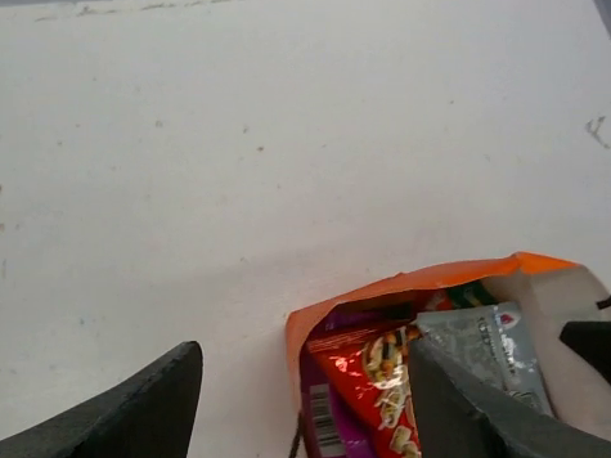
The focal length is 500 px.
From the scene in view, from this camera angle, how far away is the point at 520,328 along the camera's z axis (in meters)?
0.34

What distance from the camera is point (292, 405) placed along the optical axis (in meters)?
0.47

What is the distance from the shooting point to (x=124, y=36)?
1.864 ft

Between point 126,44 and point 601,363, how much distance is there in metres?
0.54

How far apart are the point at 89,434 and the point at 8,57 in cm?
56.8

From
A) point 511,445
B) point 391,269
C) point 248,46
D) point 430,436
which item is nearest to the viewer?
point 511,445

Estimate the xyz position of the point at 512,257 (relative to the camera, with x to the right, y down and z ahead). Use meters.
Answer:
(0.119, 0.016, 0.280)

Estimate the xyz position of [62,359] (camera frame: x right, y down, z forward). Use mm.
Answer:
(-219, 118, 455)

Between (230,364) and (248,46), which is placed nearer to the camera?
(230,364)

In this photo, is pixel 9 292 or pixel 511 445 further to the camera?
pixel 9 292

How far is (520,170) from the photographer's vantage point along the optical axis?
60.6cm

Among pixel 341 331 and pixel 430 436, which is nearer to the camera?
pixel 430 436

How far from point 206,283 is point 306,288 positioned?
100 mm

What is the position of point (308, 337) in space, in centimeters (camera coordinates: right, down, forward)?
(0.2, 6.7, 30.6)

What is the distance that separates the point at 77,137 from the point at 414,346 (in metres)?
0.48

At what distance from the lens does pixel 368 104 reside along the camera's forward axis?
1.955 feet

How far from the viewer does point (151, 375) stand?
0.369 ft

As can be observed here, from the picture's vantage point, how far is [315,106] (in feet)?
1.91

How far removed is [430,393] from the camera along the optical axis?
0.12 metres

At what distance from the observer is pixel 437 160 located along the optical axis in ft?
1.93

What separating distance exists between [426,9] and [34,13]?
1.502 ft

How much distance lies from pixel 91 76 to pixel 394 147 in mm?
335

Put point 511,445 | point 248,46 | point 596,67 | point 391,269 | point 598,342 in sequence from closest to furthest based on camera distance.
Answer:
point 511,445
point 598,342
point 391,269
point 248,46
point 596,67
